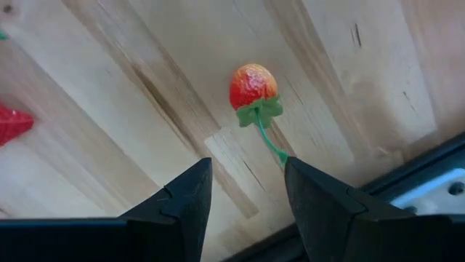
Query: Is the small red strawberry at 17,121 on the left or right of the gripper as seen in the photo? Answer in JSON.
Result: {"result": "left"}
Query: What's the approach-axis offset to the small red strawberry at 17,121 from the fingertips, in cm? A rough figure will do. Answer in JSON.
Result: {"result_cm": 2}
